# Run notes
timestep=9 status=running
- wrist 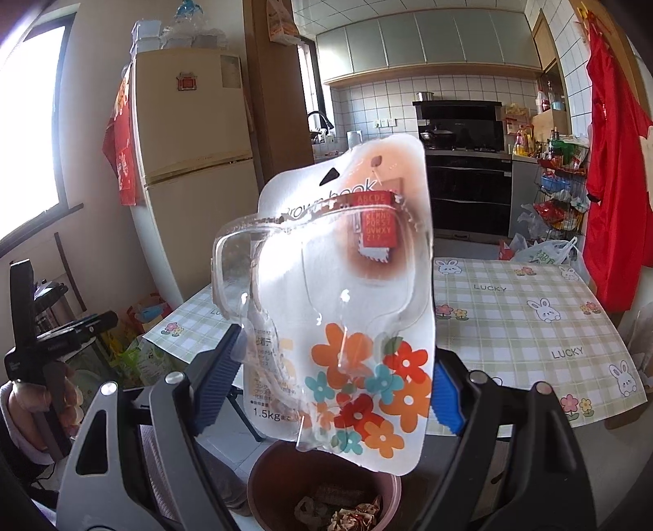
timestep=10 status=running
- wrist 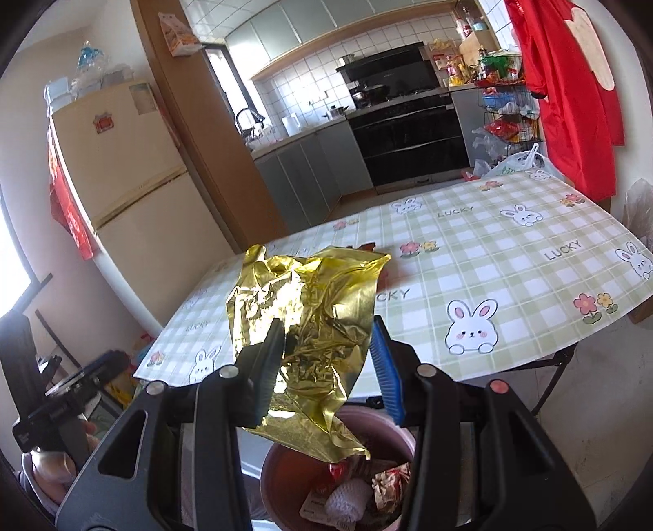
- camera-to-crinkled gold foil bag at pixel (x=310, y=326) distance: 13 cm.
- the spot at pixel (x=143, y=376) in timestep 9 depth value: 82 cm.
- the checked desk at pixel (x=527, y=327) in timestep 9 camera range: 39 cm.
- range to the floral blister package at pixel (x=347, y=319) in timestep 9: 11 cm.
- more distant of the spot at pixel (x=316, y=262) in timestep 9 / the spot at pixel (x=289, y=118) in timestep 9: The spot at pixel (x=289, y=118) in timestep 9.
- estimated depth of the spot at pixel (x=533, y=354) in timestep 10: 20 cm.
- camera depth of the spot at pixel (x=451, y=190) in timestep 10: 63 cm.
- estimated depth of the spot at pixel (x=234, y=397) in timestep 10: 7 cm.
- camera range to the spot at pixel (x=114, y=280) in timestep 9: 98 cm.
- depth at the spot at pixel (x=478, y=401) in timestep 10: 6 cm.
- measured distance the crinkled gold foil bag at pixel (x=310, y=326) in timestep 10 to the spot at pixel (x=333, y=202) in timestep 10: 209 cm.
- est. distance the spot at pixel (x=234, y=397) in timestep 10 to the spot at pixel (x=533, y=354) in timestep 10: 31 cm.
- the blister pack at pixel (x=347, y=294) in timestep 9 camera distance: 11 cm.
